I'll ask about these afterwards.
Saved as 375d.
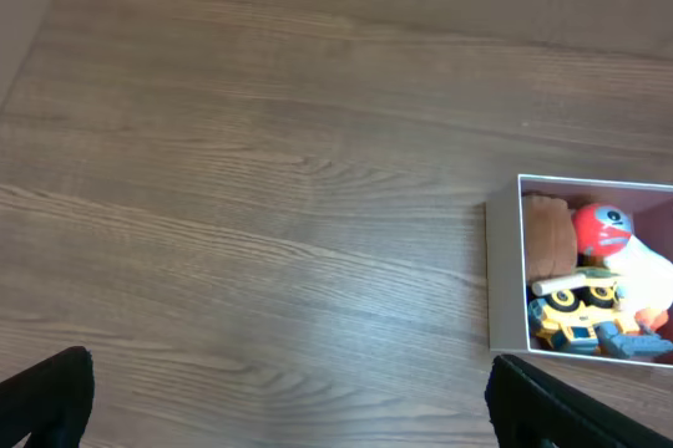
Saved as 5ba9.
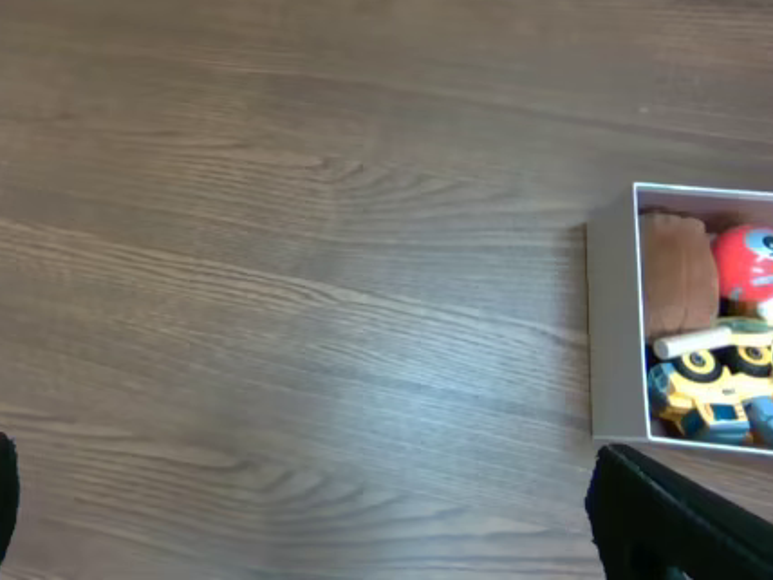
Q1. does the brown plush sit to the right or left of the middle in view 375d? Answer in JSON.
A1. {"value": "right"}

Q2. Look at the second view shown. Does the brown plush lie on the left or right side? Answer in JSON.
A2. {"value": "right"}

